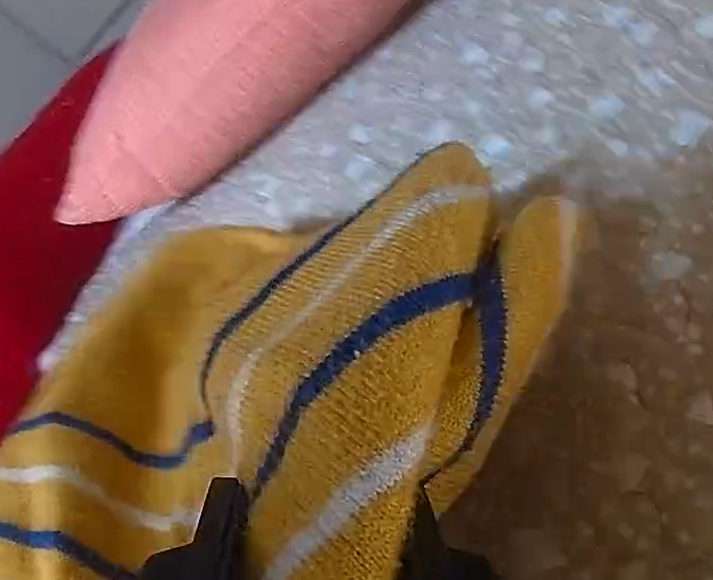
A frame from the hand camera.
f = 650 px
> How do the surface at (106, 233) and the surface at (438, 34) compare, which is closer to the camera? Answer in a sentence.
Comparing the surface at (106, 233) and the surface at (438, 34), the smaller distance from the camera belongs to the surface at (438, 34).
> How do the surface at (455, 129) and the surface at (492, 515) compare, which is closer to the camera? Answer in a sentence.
Comparing the surface at (455, 129) and the surface at (492, 515), the smaller distance from the camera belongs to the surface at (492, 515).
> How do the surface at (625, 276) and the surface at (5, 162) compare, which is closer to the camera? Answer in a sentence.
Comparing the surface at (625, 276) and the surface at (5, 162), the smaller distance from the camera belongs to the surface at (625, 276).
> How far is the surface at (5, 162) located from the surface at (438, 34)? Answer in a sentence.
The surface at (438, 34) lies at a distance from the surface at (5, 162) of about 0.671 meters.
